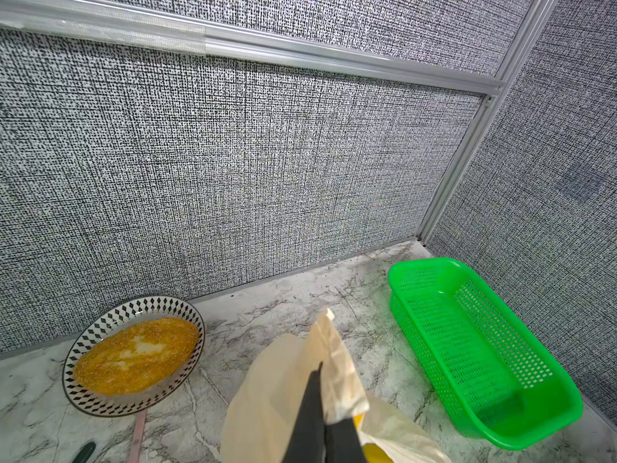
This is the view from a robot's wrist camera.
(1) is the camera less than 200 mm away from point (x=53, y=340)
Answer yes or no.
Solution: No
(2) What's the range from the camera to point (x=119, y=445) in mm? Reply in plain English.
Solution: Relative to the camera, point (x=119, y=445) sits at a depth of 384 mm.
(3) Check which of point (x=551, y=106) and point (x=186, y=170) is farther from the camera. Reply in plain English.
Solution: Looking at point (x=551, y=106) and point (x=186, y=170), the one further back is point (x=551, y=106).
